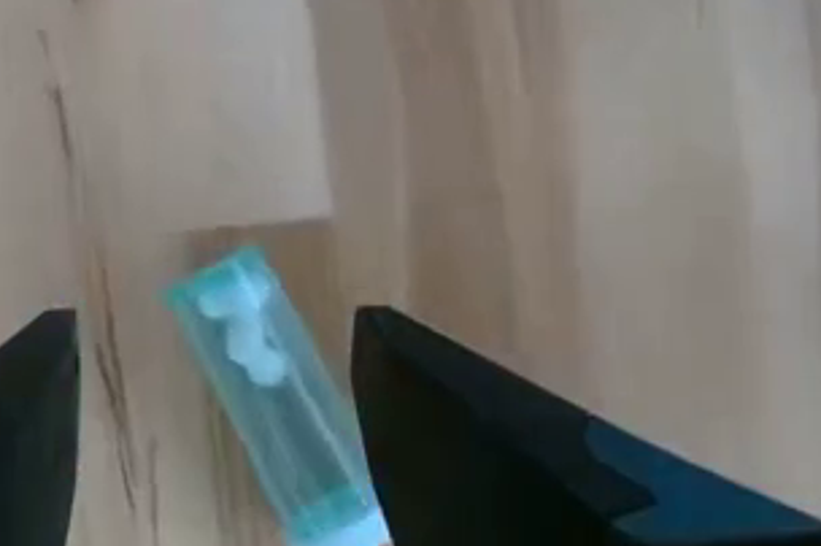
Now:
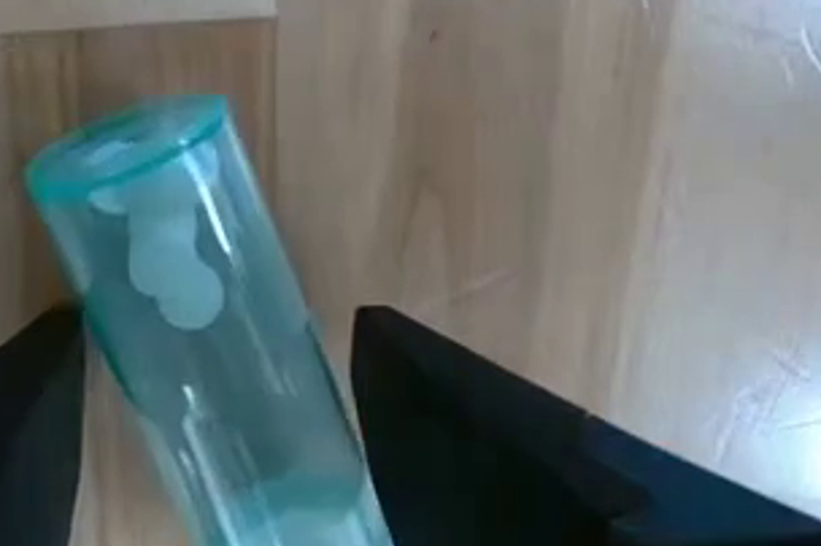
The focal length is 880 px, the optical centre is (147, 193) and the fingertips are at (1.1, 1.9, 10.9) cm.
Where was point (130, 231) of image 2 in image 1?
[225, 328]
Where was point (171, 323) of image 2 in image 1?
[253, 381]
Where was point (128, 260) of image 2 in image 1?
[226, 346]
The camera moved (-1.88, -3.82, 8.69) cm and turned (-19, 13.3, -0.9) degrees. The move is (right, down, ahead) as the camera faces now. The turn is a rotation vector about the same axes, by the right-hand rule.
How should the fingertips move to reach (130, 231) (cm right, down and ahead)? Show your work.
Same point in image 1: (225, 328)
Lens distortion: small
Corrected for the turn = (225, 328) rotated by (19, -13.3, 0.9) degrees = (18, 32)
Disparity in y = 32 - 231 = -199 px
Pixels from centre = 32 - 193 = -161 px
Depth = (focal length * move down - pixels from centre * move ahead) / disparity = (880 * (-3.82) - (-161) * 8.69) / (-199) = (-3361.6 - (-1399.09)) / (-199) = -1962.51 / (-199) = 9.9 cm
Right of the camera = (x - centre x) * depth / focal length = (130 - 147) * 9.9 / 880 = -0.2 cm
Down from the camera = (y - centre y) * depth / focal length = (231 - 193) * 9.9 / 880 = 0.4 cm
From the fingertips = (right, down, depth) - fingertips = (-0.2, 0.4, 9.9) - (1.1, 1.9, 10.9) = (-1.3, -1.5, -1.0) cm
If I closed now, would that point be between the fingertips? maybe
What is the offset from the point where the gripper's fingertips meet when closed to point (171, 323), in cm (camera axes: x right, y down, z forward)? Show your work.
Same point in image 1: (253, 381)
Lens distortion: small
Corrected for the turn = (253, 381) rotated by (19, -13.3, 0.9) degrees = (45, 85)
Disparity in y = 85 - 323 = -238 px
Pixels from centre = 85 - 193 = -108 px
Depth = (focal length * move down - pixels from centre * move ahead) / disparity = (880 * (-3.82) - (-108) * 8.69) / (-238) = (-3361.6 - (-938.52)) / (-238) = -2423.08 / (-238) = 10.2 cm
Right of the camera = (x - centre x) * depth / focal length = (171 - 147) * 10.2 / 880 = 0.3 cm
Down from the camera = (y - centre y) * depth / focal length = (323 - 193) * 10.2 / 880 = 1.5 cm
From the fingertips = (right, down, depth) - fingertips = (0.3, 1.5, 10.2) - (1.1, 1.9, 10.9) = (-0.8, -0.4, -0.7) cm
If I closed now, would that point be between the fingertips? yes
